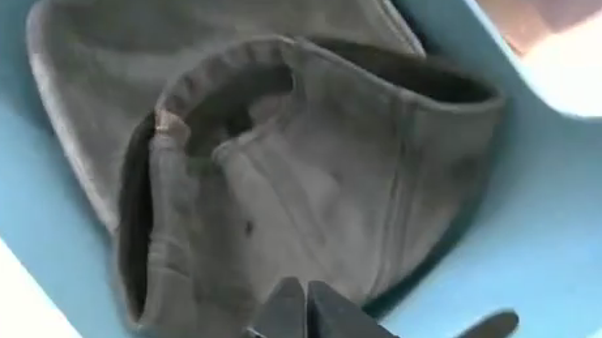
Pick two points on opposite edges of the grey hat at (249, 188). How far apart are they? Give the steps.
Actual size ~ 15.2 cm
Opposite edges: (126, 160), (443, 232)
Apparent size = sqrt((443 - 126)**2 + (232 - 160)**2) = 325 px
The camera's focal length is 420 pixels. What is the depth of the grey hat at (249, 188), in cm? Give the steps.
Depth = focal length * actual size / apparent size = 420 * 15.2 / 325 = 19.6 cm
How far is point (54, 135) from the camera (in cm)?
20.0
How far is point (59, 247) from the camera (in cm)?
16.4
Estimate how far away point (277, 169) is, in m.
0.213
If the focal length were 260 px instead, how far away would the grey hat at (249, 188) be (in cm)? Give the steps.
Depth = focal length * actual size / apparent size = 260 * 15.2 / 325 = 12.2 cm
